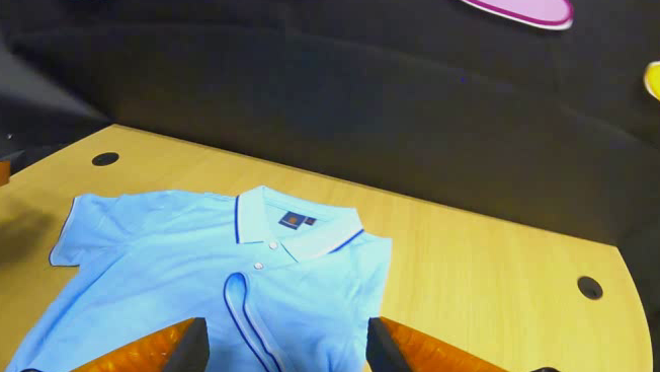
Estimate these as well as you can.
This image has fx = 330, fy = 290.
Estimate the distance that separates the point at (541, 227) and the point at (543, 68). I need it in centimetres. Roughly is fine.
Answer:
Looks like 31 centimeters.
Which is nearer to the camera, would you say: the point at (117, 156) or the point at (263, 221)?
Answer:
Going with the point at (263, 221).
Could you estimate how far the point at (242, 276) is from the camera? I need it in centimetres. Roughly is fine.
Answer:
The depth is 31 centimeters.
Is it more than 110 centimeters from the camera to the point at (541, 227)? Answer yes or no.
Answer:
No.
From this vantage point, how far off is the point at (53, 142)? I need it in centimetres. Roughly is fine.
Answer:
It's roughly 60 centimeters from the lens.
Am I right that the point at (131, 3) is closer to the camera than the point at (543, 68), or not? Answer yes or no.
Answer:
No.
